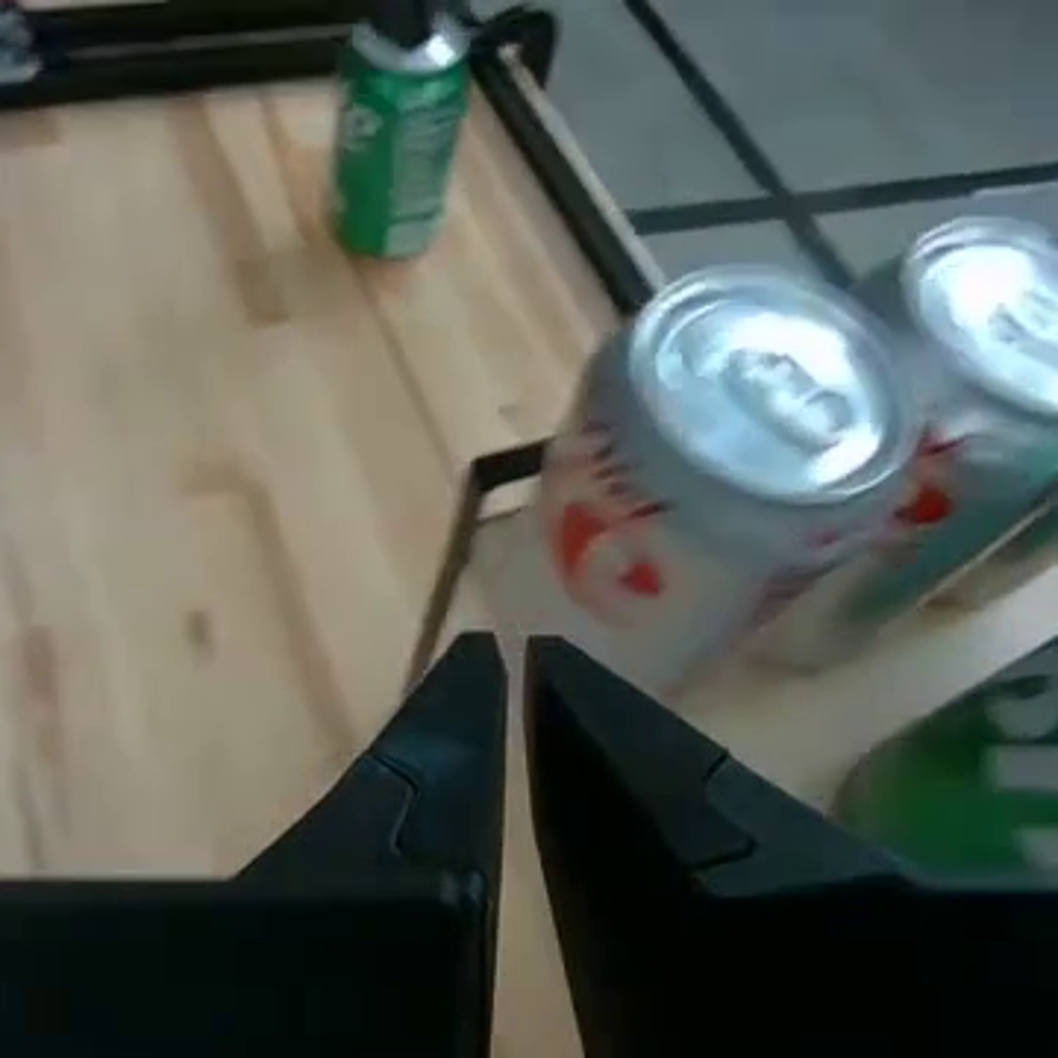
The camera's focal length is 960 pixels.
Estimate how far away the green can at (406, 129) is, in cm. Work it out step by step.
Real span ≈ 6.0 cm
Opposite edges: (339, 123), (456, 134)
Span in the image = sqrt((456 - 339)^2 + (134 - 123)^2) = 118 px
Distance = focal length * real span / span in the image = 960 * 6.0 / 118 = 48.8 cm
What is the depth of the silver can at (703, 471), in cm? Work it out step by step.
Real span ≈ 5.9 cm
Opposite edges: (571, 408), (858, 545)
Span in the image = sqrt((858 - 571)^2 + (545 - 408)^2) = 318 px
Distance = focal length * real span / span in the image = 960 * 5.9 / 318 = 17.8 cm
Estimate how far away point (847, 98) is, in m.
2.209
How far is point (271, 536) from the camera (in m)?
0.450
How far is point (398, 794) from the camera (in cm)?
6.8
